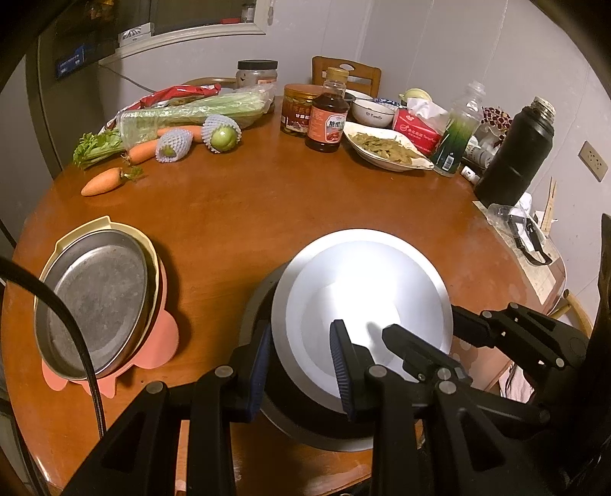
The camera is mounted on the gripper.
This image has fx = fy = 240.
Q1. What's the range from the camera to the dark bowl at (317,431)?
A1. about 10.8 cm

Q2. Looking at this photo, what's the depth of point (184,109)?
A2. about 29.1 cm

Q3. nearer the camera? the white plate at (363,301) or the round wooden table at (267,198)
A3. the white plate

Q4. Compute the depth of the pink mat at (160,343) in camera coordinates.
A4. about 13.6 cm

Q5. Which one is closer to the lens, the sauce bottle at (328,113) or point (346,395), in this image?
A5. point (346,395)

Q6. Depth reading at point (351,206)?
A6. about 29.4 cm

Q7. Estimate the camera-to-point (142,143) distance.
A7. about 28.7 cm

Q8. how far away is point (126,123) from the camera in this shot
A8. about 26.0 cm

